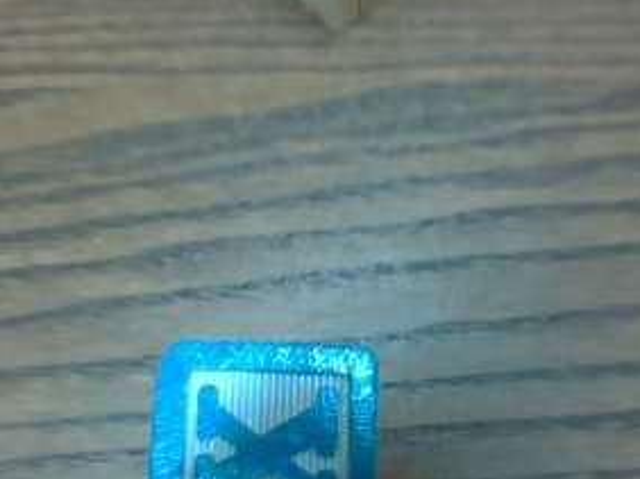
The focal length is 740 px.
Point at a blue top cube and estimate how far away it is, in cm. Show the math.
Location: (266, 414)
Opposite edges: (150, 451), (374, 459)
Apparent size = √((374 - 150)² + (459 - 451)²) = 224 px
Real size ≈ 2.9 cm
Depth = focal length × real size / apparent size = 740 × 2.9 / 224 = 9.6 cm
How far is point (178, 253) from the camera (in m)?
0.138
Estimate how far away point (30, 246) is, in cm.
14.0
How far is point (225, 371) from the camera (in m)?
0.100
